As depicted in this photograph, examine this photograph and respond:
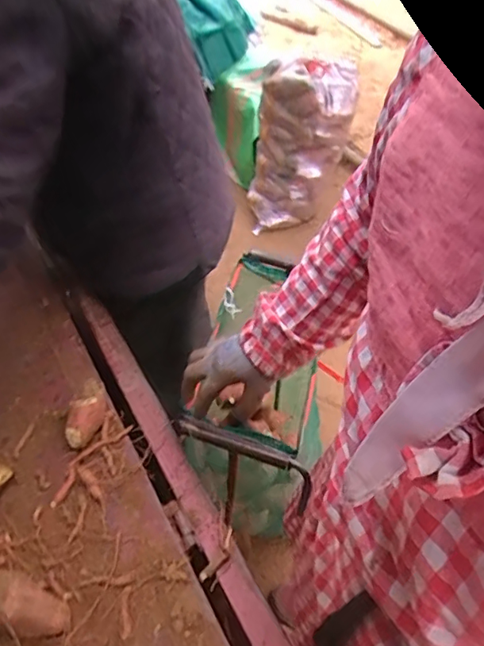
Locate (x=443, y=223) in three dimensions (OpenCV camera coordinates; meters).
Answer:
(0.092, -0.046, 0.236)

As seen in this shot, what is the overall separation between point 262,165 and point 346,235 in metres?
1.436

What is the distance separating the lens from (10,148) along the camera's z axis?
472 mm

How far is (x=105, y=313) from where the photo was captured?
0.840 meters

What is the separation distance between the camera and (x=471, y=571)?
0.228 metres

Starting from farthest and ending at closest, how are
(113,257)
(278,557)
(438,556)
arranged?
(278,557) → (113,257) → (438,556)

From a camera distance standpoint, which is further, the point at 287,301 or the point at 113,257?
the point at 113,257

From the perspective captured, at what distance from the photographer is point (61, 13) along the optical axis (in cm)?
44.7

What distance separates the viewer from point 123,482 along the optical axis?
0.639 meters

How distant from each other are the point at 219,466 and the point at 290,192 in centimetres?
108.0

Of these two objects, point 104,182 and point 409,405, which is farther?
point 104,182

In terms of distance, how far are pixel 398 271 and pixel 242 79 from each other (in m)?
2.129

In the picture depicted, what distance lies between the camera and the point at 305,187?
1917 mm

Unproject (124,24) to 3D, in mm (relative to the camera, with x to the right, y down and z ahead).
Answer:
(-118, -298, 514)

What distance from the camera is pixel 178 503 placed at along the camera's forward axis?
63.8cm

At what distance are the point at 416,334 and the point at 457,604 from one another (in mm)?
125

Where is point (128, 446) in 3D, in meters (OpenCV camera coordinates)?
(-0.148, 0.161, 0.670)

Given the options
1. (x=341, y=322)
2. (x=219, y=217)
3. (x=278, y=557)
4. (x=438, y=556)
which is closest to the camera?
(x=438, y=556)

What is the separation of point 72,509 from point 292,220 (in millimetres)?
1673

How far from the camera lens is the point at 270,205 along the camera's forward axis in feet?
6.380

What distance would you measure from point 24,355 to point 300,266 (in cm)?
43.6

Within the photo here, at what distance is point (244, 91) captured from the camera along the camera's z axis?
84.73 inches
